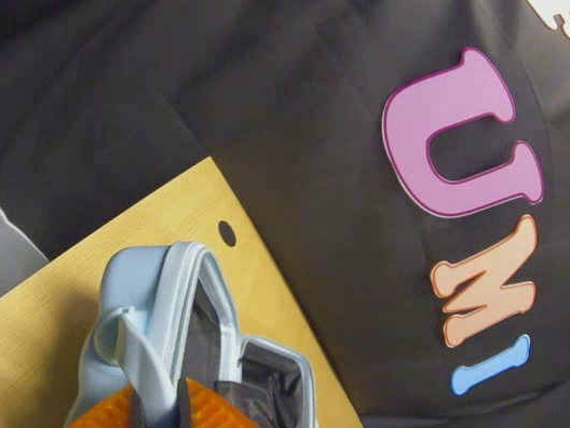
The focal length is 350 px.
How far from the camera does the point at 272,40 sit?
0.574 meters

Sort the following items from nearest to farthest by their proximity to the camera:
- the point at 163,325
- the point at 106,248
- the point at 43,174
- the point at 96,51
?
the point at 163,325 → the point at 106,248 → the point at 96,51 → the point at 43,174

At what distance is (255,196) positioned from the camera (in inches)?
28.86

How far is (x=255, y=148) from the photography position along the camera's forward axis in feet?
2.242

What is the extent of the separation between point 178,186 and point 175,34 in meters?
0.340

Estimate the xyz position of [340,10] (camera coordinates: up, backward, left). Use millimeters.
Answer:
(415, -530, -138)

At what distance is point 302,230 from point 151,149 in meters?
0.383

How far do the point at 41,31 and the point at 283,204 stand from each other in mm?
605

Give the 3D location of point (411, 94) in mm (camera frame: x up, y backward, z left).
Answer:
(244, -579, -250)

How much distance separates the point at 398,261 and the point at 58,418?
2.260 feet

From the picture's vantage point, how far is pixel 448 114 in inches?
22.79

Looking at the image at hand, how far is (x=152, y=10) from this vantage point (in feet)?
1.676

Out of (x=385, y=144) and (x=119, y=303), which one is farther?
(x=385, y=144)

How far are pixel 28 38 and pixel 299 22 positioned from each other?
48.0cm

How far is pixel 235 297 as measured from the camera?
1.851 feet

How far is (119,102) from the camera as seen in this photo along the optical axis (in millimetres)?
628

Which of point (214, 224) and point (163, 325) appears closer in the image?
point (163, 325)

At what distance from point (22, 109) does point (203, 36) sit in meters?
0.416

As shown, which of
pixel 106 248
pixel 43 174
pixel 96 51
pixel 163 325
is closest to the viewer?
pixel 163 325

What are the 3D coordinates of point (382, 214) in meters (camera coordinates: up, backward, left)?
(0.002, -0.689, -0.202)

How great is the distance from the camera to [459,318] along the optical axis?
0.765 meters

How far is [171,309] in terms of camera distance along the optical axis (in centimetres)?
17.4

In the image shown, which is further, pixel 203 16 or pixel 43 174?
pixel 43 174
